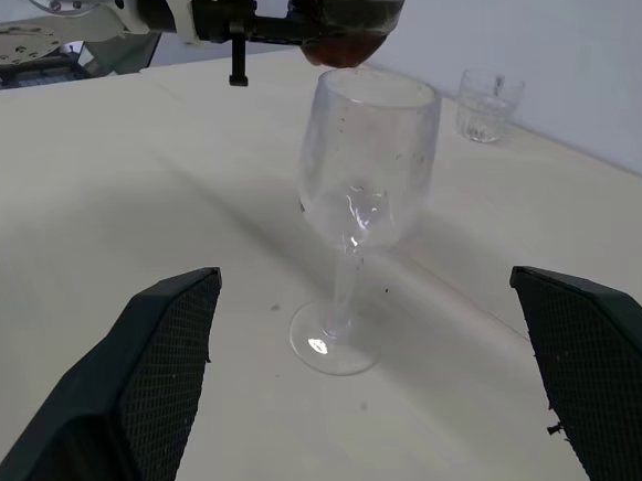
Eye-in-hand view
From where the picture was taken, the point at 566,137 is about 22.9 inches away.
The point at 583,316 sits 3.0 inches from the camera.
The scene depth at the point at 94,354 is 2.5 inches.
As far as I can tell, the point at 55,40 is 10.8 inches from the camera.
